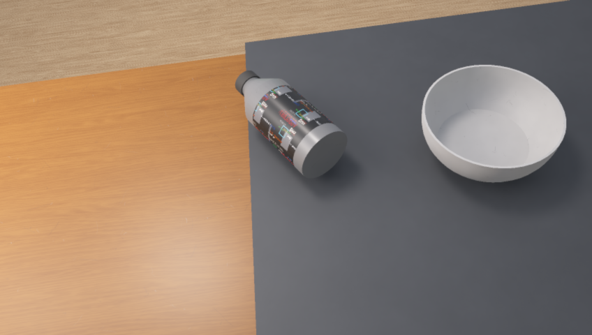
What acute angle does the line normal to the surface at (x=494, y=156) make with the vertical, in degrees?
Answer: 0
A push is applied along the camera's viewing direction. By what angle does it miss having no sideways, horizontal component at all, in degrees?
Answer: 36
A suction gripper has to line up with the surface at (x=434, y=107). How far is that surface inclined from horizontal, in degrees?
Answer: 65
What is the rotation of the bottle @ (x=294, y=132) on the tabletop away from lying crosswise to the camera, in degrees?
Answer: 52
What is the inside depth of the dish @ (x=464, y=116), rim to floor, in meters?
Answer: 0.05
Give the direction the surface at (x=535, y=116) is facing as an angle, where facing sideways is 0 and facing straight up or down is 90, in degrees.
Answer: 28
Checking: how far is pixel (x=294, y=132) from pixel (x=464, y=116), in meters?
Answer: 0.21
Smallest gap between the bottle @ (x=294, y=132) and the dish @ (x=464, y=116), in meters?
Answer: 0.08
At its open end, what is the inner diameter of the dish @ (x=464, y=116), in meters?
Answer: 0.14
